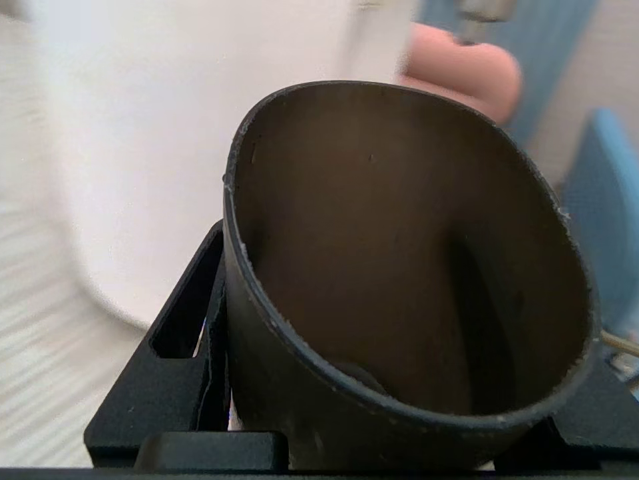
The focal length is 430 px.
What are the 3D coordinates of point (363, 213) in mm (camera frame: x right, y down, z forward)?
(14, -8, 137)

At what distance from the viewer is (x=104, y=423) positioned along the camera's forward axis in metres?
0.072

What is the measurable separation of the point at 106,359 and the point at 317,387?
283mm

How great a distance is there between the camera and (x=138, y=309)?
0.293m

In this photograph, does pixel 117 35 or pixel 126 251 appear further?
pixel 126 251

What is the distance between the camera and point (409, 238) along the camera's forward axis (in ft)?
0.448

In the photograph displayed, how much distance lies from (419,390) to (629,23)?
1198mm

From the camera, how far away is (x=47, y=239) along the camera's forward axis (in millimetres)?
390

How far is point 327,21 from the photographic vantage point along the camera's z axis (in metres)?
0.205

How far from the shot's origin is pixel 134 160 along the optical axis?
0.226m

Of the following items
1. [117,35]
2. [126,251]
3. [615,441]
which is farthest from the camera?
[126,251]

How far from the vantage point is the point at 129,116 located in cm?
21.1

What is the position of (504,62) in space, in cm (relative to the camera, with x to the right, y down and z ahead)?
(44.0, -42.1, 105.5)

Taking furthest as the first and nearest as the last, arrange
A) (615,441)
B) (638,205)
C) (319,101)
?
(638,205), (319,101), (615,441)

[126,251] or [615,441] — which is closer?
[615,441]

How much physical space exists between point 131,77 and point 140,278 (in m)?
0.128

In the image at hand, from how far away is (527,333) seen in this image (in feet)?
0.320

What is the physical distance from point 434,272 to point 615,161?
72.1 centimetres

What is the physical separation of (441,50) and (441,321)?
1086 millimetres

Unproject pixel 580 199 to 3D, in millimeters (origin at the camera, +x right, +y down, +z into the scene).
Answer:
(483, -76, 824)

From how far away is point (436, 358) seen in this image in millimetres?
135
